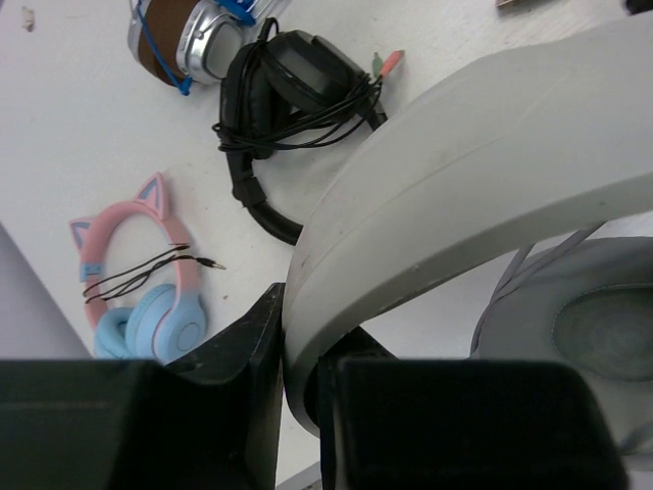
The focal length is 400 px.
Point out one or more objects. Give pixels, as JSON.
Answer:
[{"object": "grey ear cup", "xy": [602, 327]}]

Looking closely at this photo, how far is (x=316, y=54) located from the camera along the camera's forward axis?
0.30 m

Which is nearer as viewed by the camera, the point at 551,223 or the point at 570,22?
the point at 551,223

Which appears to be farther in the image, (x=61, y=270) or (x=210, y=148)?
(x=61, y=270)

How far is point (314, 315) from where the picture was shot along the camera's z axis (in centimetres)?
8.6

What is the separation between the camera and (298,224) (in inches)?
15.49

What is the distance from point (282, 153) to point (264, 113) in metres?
0.08

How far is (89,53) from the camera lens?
1.552 ft

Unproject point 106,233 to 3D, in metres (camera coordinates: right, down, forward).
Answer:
(-0.264, -0.019, 0.495)

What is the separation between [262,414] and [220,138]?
301 mm

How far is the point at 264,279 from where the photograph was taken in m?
0.43

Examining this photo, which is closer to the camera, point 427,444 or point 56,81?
point 427,444

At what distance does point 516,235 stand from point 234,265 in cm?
40.3

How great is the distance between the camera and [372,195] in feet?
0.27

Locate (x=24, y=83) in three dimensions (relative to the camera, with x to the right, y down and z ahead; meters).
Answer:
(-0.389, -0.219, 0.524)

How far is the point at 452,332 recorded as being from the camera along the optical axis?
36.2cm

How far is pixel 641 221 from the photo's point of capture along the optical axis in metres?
0.29
